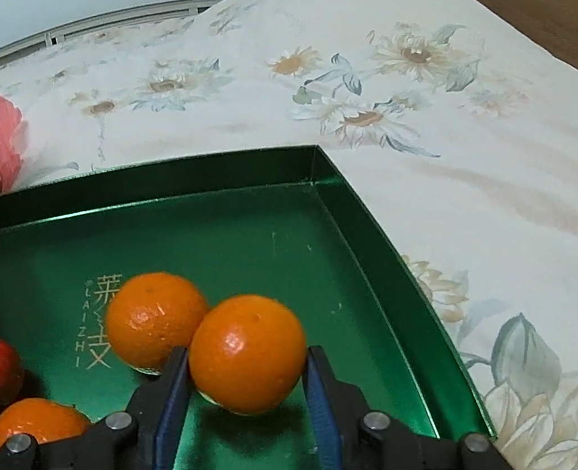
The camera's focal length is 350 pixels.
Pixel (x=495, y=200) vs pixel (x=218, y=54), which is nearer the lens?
pixel (x=495, y=200)
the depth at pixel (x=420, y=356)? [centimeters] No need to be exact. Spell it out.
fourteen centimetres
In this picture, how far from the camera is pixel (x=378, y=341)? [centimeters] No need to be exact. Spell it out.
sixteen centimetres
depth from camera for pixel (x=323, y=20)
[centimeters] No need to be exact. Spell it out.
fifty-three centimetres
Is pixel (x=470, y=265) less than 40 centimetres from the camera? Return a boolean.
true
